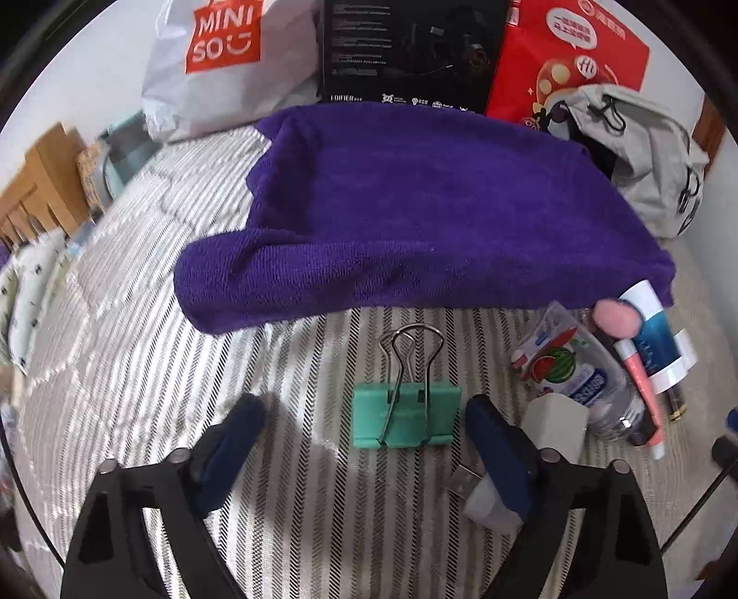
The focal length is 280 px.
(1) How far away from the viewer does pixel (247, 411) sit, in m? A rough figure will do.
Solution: I'd say 0.10 metres.
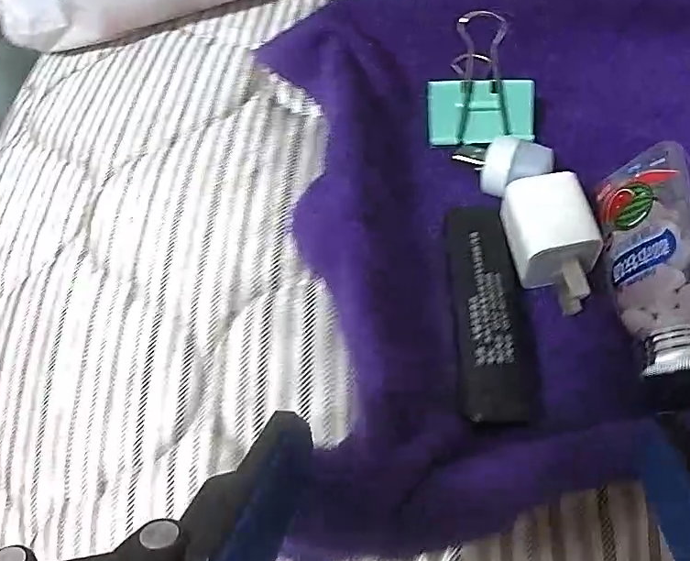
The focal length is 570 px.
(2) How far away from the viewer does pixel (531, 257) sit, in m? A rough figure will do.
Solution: I'd say 0.17 metres.
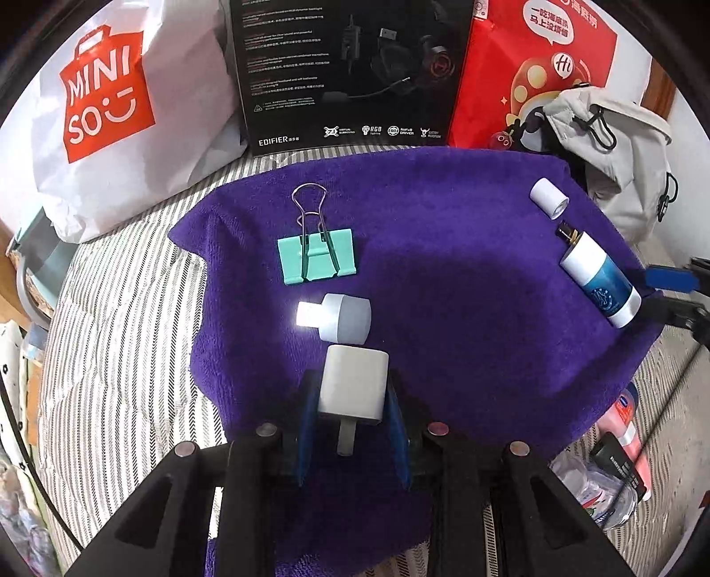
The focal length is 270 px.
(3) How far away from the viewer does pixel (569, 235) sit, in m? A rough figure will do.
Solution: I'd say 0.18 metres.
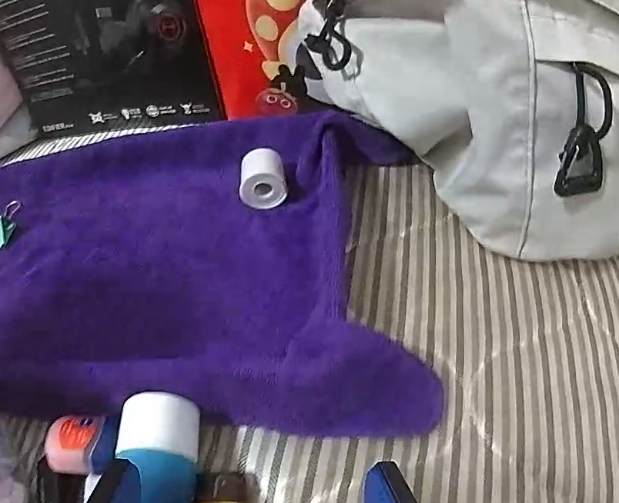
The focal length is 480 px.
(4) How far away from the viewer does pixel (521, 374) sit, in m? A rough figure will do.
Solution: I'd say 0.22 metres.
